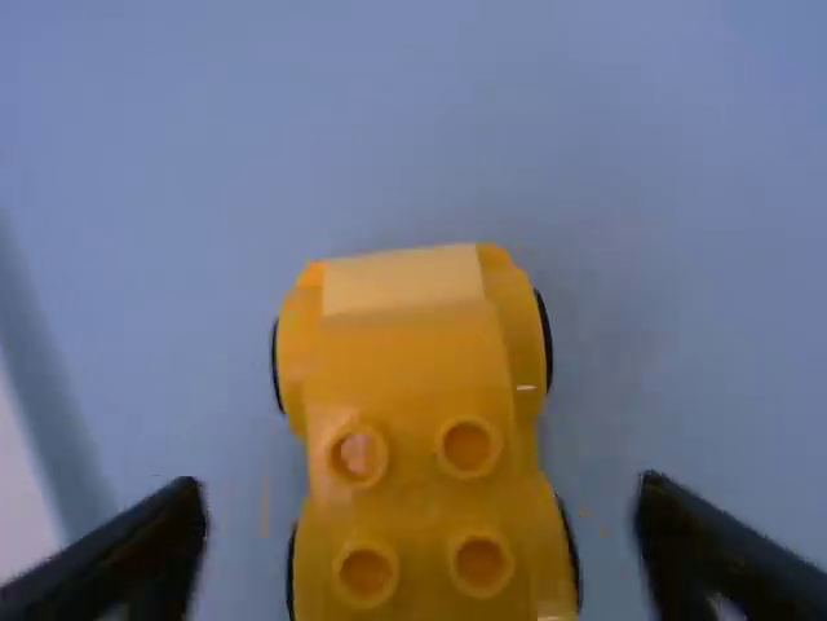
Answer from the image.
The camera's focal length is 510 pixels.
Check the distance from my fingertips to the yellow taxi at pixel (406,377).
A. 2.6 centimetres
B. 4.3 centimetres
A
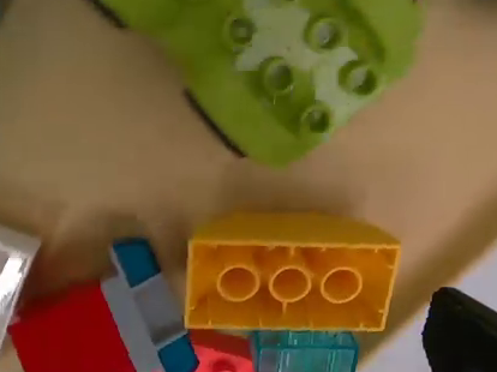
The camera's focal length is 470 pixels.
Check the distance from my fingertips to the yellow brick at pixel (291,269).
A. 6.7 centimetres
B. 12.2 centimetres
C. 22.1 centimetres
A
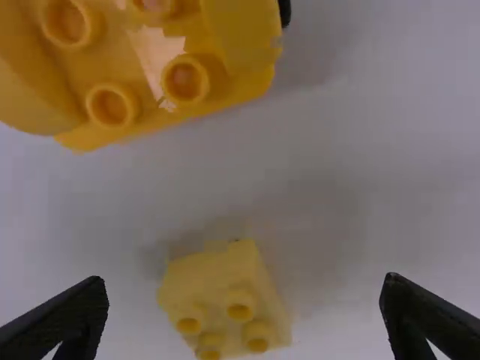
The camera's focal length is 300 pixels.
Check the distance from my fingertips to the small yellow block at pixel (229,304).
0.7 centimetres
